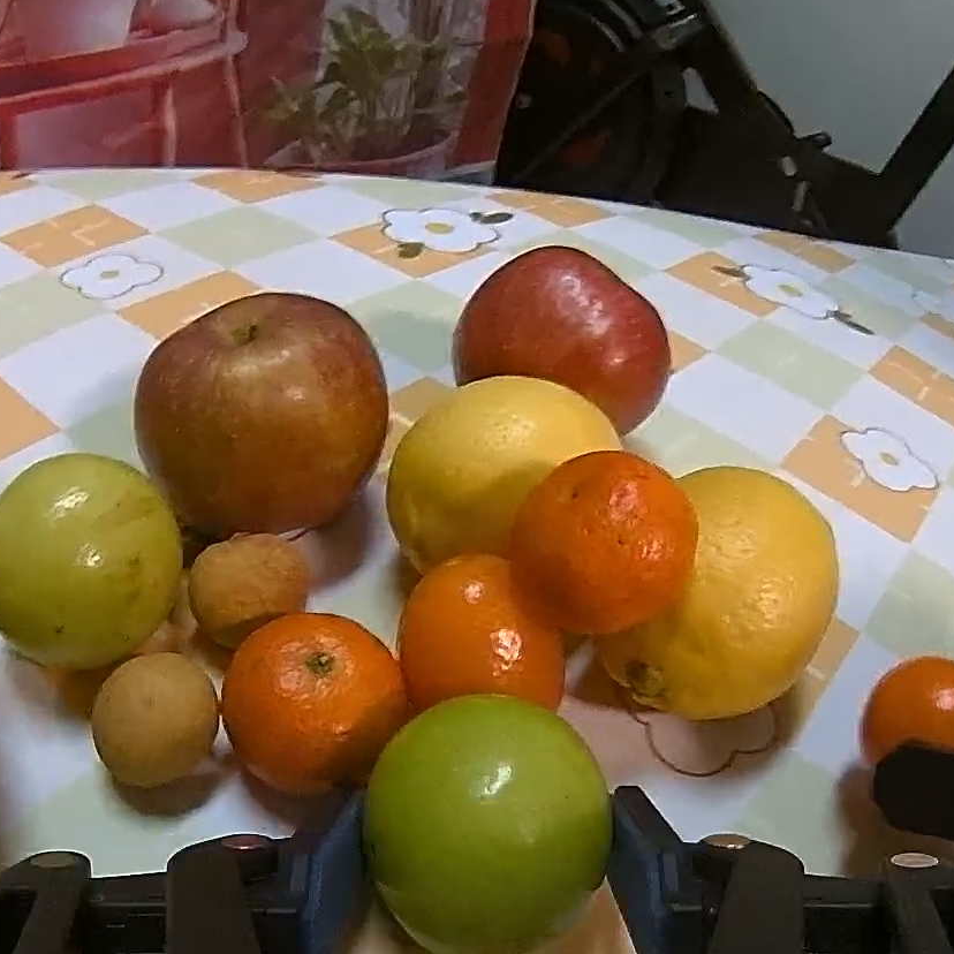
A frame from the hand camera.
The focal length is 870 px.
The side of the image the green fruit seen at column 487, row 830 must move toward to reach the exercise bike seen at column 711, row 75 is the right.
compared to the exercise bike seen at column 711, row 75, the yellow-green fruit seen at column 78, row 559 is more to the left in this shot.
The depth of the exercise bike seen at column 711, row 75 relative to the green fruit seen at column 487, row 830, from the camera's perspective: farther.
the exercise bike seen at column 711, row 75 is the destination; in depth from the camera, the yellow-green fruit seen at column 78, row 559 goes farther
